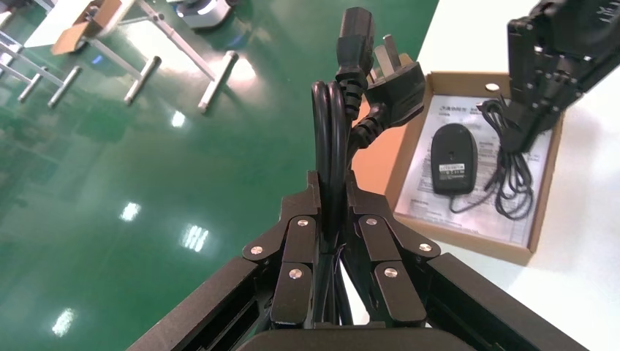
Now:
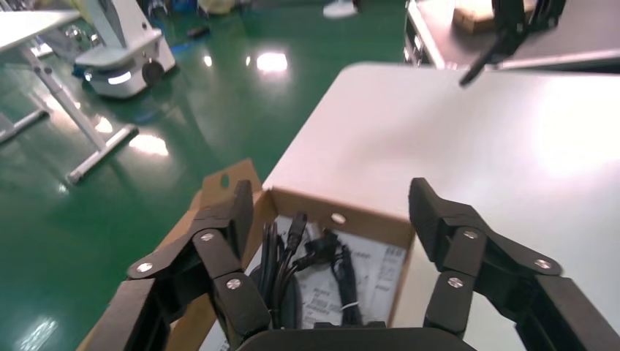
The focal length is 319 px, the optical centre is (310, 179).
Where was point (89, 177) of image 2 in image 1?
[212, 105]
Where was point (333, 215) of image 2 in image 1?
[487, 85]
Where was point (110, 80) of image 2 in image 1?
[199, 12]
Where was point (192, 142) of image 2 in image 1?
[287, 55]
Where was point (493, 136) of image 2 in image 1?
out of view
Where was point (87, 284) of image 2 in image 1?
[242, 188]
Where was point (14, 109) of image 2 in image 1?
[134, 59]
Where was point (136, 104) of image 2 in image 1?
[226, 30]
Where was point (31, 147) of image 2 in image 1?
[158, 90]
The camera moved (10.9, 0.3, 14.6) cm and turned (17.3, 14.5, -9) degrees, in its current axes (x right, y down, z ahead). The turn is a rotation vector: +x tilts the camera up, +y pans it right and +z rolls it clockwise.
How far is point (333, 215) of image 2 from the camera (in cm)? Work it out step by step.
Same point in image 1: (487, 85)
Lens distortion: small
Corrected for the turn = (487, 85) rotated by (-17.3, -14.5, 9) degrees = (393, 207)
Disparity in x = 393 − 333 = 60 px
Pixels from centre = 393 − 310 = 83 px
Depth = (focal length × move right − pixels from centre × move ahead) ÷ disparity = (319 × 10.9 − 83 × 14.6) ÷ 60 = (3477.1 − 1211.8) ÷ 60 = 2265.3 ÷ 60 = 37.8 cm
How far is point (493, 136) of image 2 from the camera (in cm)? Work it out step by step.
Same point in image 1: out of view, so can't triangulate
Depth ≈ 46.1 cm
